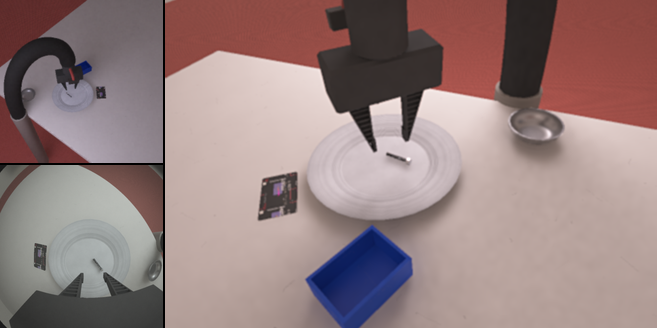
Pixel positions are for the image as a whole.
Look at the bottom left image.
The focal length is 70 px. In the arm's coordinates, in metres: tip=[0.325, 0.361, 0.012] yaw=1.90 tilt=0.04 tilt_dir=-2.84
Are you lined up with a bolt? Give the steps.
Bolt: at (98, 265)
Where the gripper would land: (92, 268)
Gap right in the image ~ 0.017 m
Gap up in the image ~ 0.010 m
Image right, in the arm's axes = (cos(yaw), sin(yaw)) = (cos(1.90), sin(1.90)) = (-0.323, 0.946)
Image up, in the arm's axes = (-sin(yaw), cos(yaw)) = (-0.946, -0.323)
Move = gap right * image right + gap up * image up = 0.017 * (-0.323, 0.946) + 0.010 * (-0.946, -0.323) = (-0.015, 0.013) m
Target = tip + move = (0.325, 0.361) + (-0.015, 0.013) = (0.310, 0.374) m
Distance to move = sqrt((-0.015)**2 + 0.013**2) = 0.01985 m
Lined up (within 0.02 m)? 0.01985 < 0.02, so yes
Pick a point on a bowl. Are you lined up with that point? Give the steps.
Bowl: at (154, 270)
Where the gripper would land: (92, 268)
Gap right in the image ~ 0.267 m
Gap up in the image ~ -0.042 m
Image right, in the arm's axes = (cos(yaw), sin(yaw)) = (cos(1.90), sin(1.90)) = (-0.323, 0.946)
Image up, in the arm's axes = (-sin(yaw), cos(yaw)) = (-0.946, -0.323)
Move = gap right * image right + gap up * image up = 0.267 * (-0.323, 0.946) + (-0.042) * (-0.946, -0.323) = (-0.047, 0.266) m
Target = tip + move = (0.325, 0.361) + (-0.047, 0.266) = (0.278, 0.627) m
Distance to move = sqrt((-0.047)**2 + 0.266**2) = 0.270 m
Lined up (within 0.02 m)? 0.270 >= 0.02, so no
